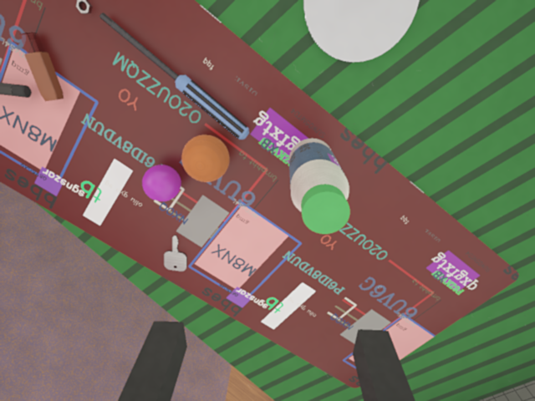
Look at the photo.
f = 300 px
Figure out the distance from the fingertips to the plug at x=41, y=67. Measure in inches.
11.5 in.
From the tips of the fingers, how far forward along the approach axis is the ball at x=161, y=183? Measure in inches.
6.3 in.
you're the gripper. is the ball at x=205, y=158 less than 8.3 in from your fingertips? Reply YES or NO.
YES.
